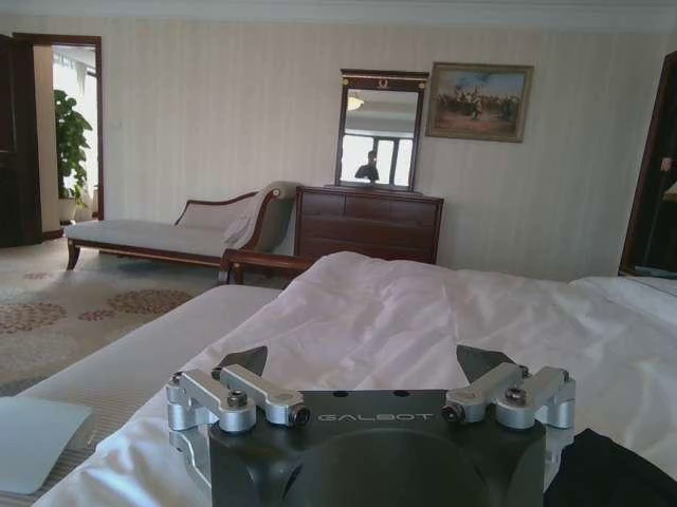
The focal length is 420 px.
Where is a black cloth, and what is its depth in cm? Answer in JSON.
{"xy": [603, 474], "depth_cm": 51.9}
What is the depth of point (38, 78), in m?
4.082
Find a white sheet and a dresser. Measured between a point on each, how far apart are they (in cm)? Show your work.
White sheet: at (363, 322), depth ≈ 98.2 cm
Dresser: at (384, 224), depth ≈ 323.4 cm
Gap in the image plane ≈ 50.6 cm
Depth gap = 323.4 − 98.2 = 225.2 cm
Total distance = √(gap in the image plane² + depth gap²) = √(50.6² + 225.2²) = 230.8 cm
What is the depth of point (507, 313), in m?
1.159
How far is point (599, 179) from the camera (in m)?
3.366
